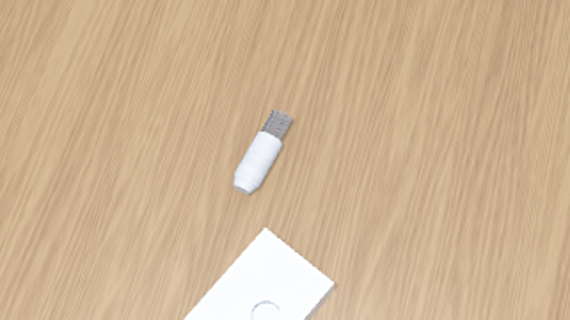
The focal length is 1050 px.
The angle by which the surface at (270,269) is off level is 0 degrees.
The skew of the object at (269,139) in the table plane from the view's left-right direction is 63 degrees.
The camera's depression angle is 68 degrees.
